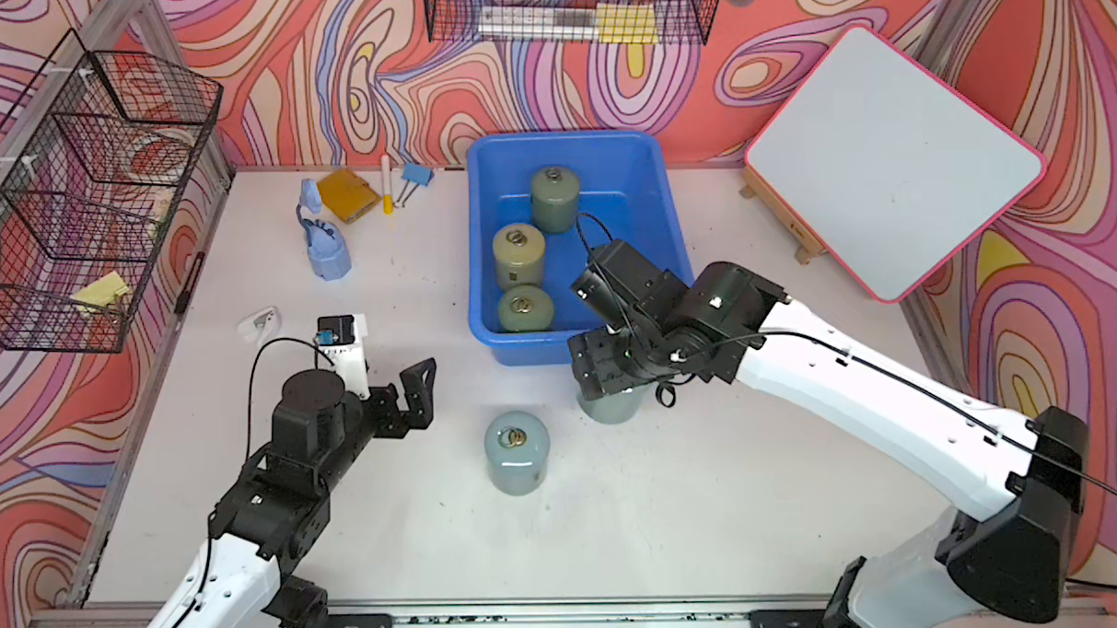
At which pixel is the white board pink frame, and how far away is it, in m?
(881, 185), 0.988 m
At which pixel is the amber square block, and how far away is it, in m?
(349, 195), 1.168 m
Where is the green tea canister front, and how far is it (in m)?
(520, 306), 0.925 m
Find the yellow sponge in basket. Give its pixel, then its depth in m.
(109, 286), 0.727 m
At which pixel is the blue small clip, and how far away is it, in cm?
(415, 175), 121.8 cm
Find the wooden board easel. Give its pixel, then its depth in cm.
(806, 241), 106.7 cm
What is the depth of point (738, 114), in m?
1.174
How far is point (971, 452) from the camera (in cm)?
42.9
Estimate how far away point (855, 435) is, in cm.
48.0
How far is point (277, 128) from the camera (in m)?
1.201
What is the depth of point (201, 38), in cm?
105.6
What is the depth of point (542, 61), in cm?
110.9
